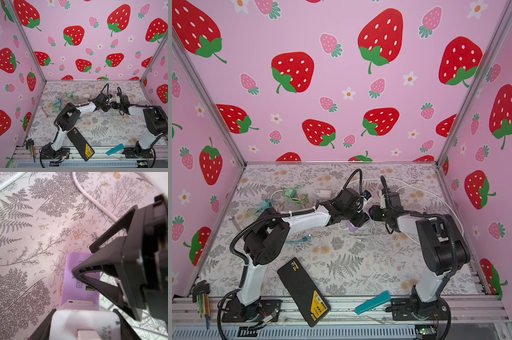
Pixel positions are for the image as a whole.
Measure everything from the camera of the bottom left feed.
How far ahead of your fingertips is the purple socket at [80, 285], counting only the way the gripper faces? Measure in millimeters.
About 38 millimeters, forward only.

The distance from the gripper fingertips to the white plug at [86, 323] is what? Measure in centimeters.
That's about 3.0 centimeters.

